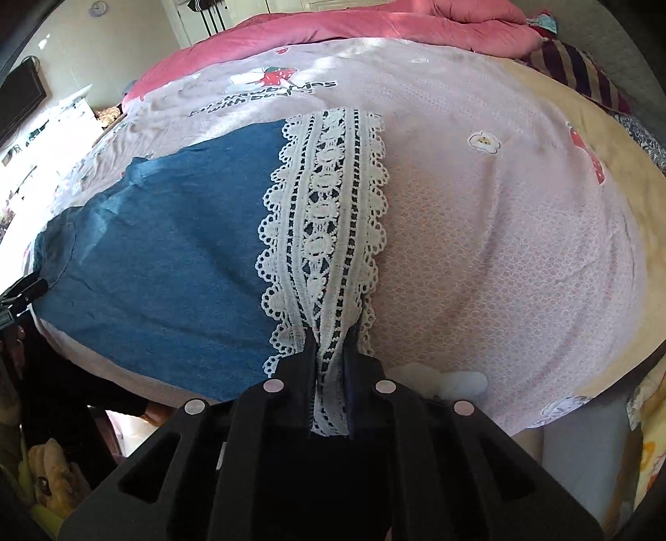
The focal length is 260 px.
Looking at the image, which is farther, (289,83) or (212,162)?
(289,83)

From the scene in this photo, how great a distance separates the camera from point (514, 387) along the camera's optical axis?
9.8 cm

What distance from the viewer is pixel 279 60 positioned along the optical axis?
40.5 centimetres

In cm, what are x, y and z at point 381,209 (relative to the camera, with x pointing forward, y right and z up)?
(13.0, 2.7, 3.4)

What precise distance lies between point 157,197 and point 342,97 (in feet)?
0.73

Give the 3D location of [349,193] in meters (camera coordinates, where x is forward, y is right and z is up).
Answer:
(0.126, 0.009, 0.041)

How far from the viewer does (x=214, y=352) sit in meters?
0.12

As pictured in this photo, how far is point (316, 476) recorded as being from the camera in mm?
46

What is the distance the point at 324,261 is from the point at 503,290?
9.5 cm

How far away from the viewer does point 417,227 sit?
0.13 metres

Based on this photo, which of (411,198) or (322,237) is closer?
(322,237)

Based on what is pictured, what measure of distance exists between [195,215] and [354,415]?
6.04 inches

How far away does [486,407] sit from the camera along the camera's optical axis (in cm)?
9.9

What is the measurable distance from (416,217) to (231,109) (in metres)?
0.32

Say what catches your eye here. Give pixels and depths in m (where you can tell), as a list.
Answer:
- pants (167, 258): 0.146 m
- lace hem (325, 217)

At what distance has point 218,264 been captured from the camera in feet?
0.45

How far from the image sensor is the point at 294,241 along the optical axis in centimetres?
12.3

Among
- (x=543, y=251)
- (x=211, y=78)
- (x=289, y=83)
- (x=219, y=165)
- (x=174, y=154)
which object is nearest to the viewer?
(x=543, y=251)
